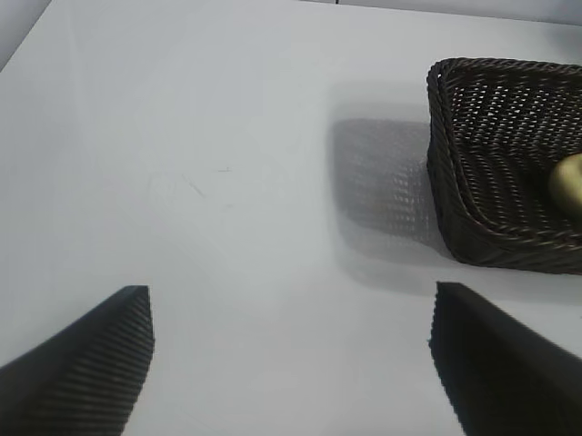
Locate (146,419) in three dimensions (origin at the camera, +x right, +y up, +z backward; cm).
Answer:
(-10.0, -14.3, -31.7)

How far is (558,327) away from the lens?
38.5 cm

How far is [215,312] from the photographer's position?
0.368 m

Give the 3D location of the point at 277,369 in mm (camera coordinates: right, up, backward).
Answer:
(-14, -120, -345)

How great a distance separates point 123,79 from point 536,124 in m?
0.440

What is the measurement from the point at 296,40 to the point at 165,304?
384mm

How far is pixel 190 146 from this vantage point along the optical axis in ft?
1.560

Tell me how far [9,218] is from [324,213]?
273 millimetres

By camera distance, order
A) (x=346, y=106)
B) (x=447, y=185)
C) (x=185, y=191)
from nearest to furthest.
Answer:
(x=447, y=185)
(x=185, y=191)
(x=346, y=106)

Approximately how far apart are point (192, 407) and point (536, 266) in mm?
297

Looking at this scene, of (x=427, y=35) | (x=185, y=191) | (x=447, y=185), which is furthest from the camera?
(x=427, y=35)

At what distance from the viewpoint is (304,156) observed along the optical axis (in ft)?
1.575

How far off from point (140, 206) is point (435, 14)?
0.493 metres

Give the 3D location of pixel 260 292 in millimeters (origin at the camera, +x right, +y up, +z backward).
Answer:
(-29, -71, -382)

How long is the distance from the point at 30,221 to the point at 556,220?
46.7 centimetres

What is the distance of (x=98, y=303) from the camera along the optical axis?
363 mm

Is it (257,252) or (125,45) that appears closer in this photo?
(257,252)

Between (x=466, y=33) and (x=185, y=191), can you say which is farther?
(x=466, y=33)

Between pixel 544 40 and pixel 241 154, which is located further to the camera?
pixel 544 40

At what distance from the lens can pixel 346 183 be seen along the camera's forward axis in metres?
0.462

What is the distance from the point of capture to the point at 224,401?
0.328m

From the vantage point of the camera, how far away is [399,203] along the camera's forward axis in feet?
1.481

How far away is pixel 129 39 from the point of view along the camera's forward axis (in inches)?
22.64
